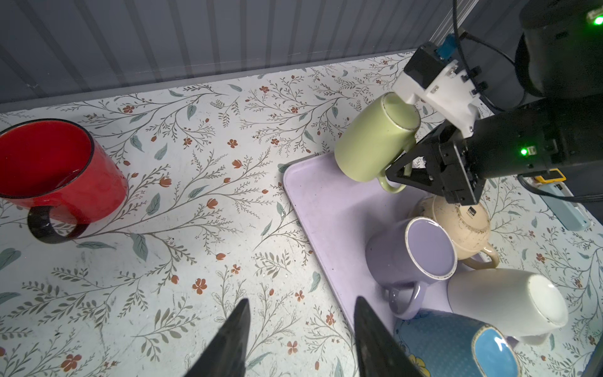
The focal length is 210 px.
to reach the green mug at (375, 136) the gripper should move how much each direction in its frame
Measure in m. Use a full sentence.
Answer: The fingertips will meet the green mug at (375, 136) after a gripper-frame move of 0.095 m to the right, 0.023 m up and 0.200 m forward.
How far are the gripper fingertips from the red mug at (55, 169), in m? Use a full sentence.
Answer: The distance separating the red mug at (55, 169) from the fingertips is 0.360 m.
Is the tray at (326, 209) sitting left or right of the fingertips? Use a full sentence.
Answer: The side of the gripper that the tray at (326, 209) is on is the right.
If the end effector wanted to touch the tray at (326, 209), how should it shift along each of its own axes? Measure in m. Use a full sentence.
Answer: It's 0.045 m to the right, 0.098 m down and 0.237 m forward in the gripper's frame.
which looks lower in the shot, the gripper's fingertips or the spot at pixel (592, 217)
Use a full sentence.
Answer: In the shot, the gripper's fingertips appear lower than the spot at pixel (592, 217).
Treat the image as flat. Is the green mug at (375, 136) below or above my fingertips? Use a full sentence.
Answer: The green mug at (375, 136) appears above the fingertips in the image.
